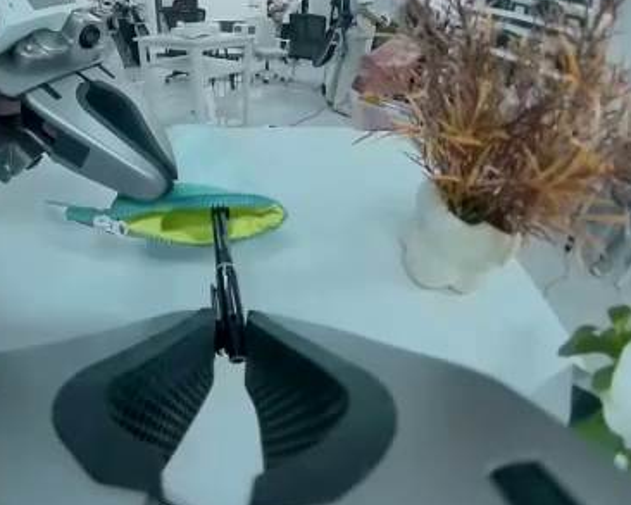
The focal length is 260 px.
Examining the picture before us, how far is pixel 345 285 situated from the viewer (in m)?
0.252

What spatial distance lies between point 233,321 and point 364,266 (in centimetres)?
17.7

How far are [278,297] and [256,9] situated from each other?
16.649ft

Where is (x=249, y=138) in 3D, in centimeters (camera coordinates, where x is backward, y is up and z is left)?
(-39.0, 18.5, 10.2)

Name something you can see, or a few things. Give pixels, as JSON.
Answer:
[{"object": "held pen", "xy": [219, 269]}]

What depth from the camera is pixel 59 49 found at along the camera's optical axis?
72 millimetres

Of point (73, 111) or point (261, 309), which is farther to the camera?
point (261, 309)

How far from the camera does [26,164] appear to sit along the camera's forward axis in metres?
0.104

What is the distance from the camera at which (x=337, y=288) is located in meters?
0.248

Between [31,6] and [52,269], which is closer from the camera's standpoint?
[31,6]

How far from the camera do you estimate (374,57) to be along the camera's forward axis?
2.235 m

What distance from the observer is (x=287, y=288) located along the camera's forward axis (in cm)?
23.6

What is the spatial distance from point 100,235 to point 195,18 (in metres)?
2.987

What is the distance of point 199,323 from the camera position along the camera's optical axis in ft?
0.315

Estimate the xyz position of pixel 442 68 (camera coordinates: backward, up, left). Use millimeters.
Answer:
(-142, 109, -88)

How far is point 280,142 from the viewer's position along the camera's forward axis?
0.402 metres

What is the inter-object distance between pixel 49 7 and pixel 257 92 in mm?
3233

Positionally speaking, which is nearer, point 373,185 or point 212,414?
point 212,414
